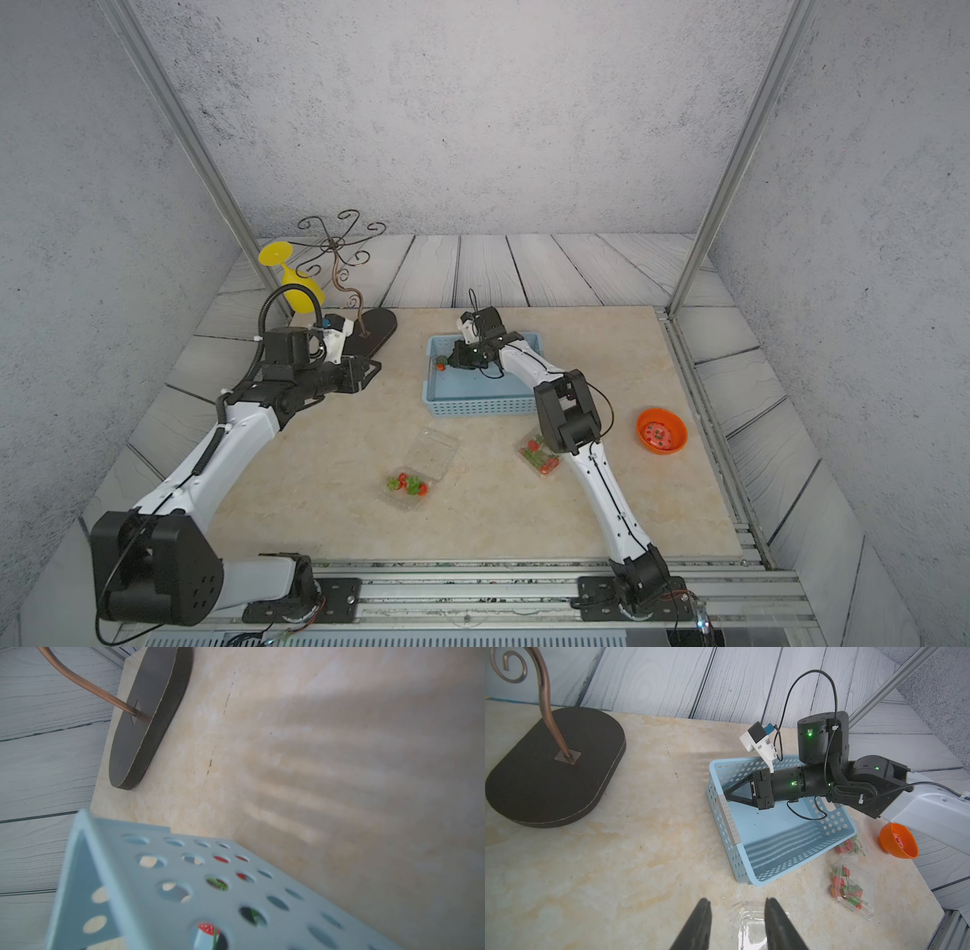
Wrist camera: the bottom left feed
Between pixel (251, 776) and pixel (322, 891), the one closer to the camera is pixel (322, 891).
Pixel (251, 776) and pixel (373, 871) sit about 79 mm from each other.
The distance from the camera to pixel (294, 669) is 104 mm.
Measured point to point, pixel (322, 891) and pixel (72, 810) are 572 mm apart.
